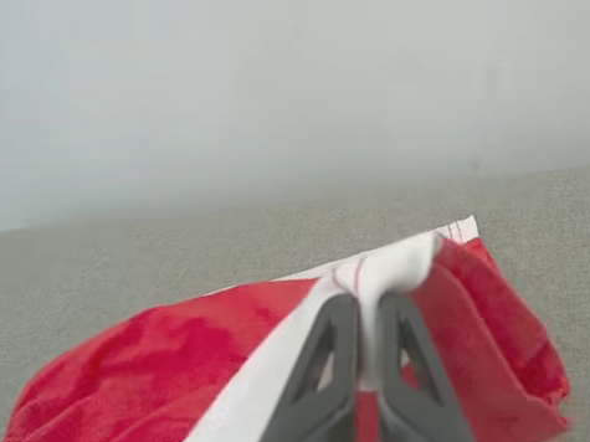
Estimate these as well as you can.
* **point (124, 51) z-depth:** 584 mm
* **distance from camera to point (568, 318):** 290 mm
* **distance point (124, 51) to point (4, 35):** 122 mm
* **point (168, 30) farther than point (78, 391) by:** 218 mm
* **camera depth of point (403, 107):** 534 mm
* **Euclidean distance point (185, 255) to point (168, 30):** 217 mm
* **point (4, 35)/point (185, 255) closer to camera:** Point (185, 255)
